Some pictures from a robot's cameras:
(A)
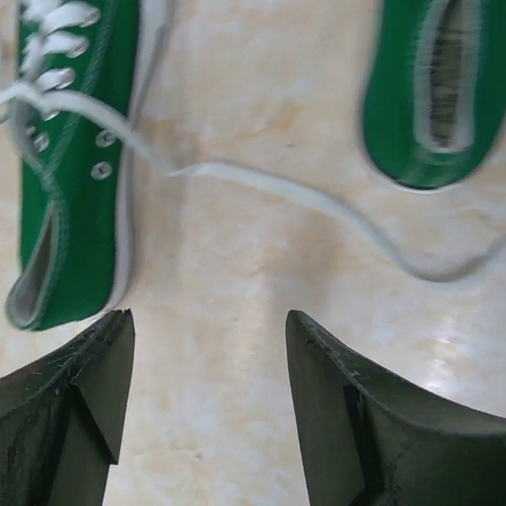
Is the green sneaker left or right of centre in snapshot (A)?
left

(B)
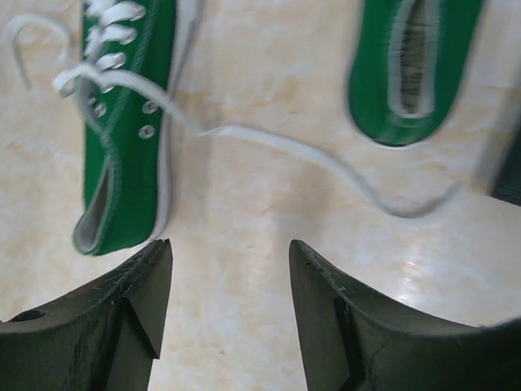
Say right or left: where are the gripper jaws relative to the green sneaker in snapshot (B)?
right

